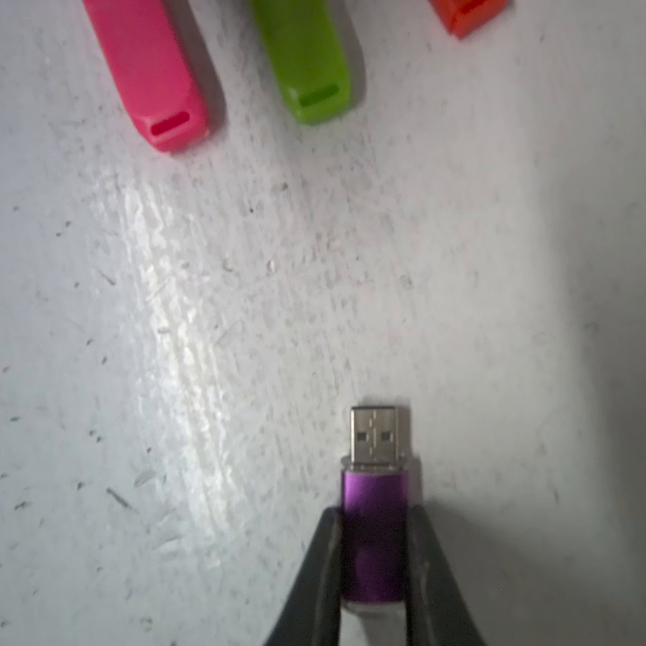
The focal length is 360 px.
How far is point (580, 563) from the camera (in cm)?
9.7
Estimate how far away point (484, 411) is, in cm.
9.7
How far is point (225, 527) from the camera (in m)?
0.099
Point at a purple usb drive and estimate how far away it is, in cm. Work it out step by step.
Location: (374, 465)
Edge pixels: (343, 509), (407, 509)
Size in pixels = 407 - 343 = 64 px
Real size: about 1.6 cm
Distance = focal length * real size / size in pixels = 360 * 1.6 / 64 = 9.0 cm
